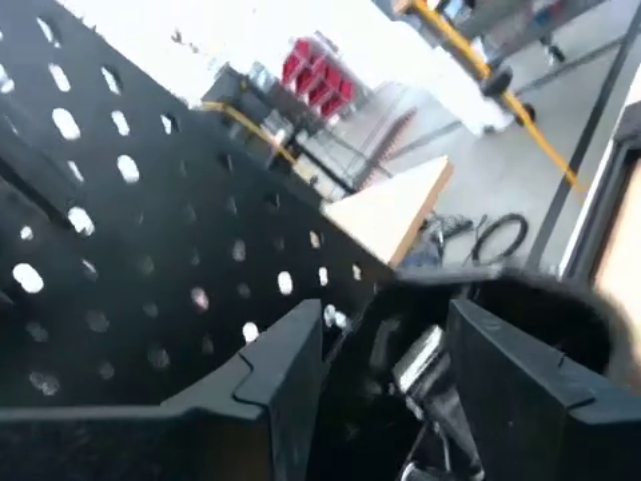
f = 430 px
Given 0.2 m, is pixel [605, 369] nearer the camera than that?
Yes.
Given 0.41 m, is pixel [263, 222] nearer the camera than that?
Yes.
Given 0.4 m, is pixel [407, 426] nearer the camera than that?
Yes.
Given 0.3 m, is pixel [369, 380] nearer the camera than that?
Yes.
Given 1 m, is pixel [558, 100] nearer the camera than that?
No.
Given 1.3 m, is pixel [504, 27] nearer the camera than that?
No.
